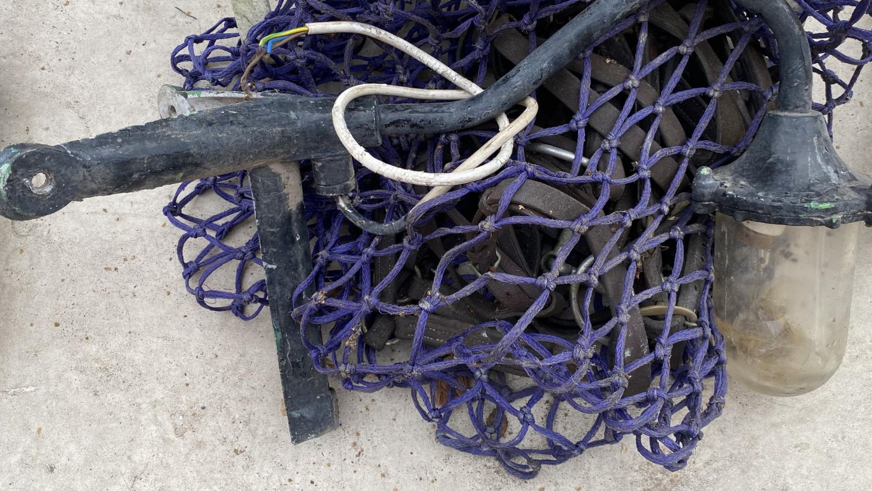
Input: Depth of the clear glass jar shade at pixel 784,301 from the viewer?
(A) 270.8 centimeters
(B) 132.9 centimeters
(C) 65.2 centimeters
Output: (C)
Input: From the camera, how far is the white electrical cable?
(A) 14.3 centimeters
(B) 64.1 centimeters
(C) 30.3 centimeters
Output: (B)
Input: How far off is the blue rope net at pixel 612,193 from the white electrical cable at pixel 453,77?
(A) 9.9 centimeters
(B) 21.3 centimeters
(C) 14.5 centimeters
Output: (C)
Input: is the camera less than 95 centimeters away from the blue rope net at pixel 612,193
(A) Yes
(B) No
Output: (A)
Input: Can you tell how far the surface at 372,418 is from the camera?
(A) 180.2 centimeters
(B) 117.4 centimeters
(C) 49.9 centimeters
(D) 76.5 centimeters
Output: (D)
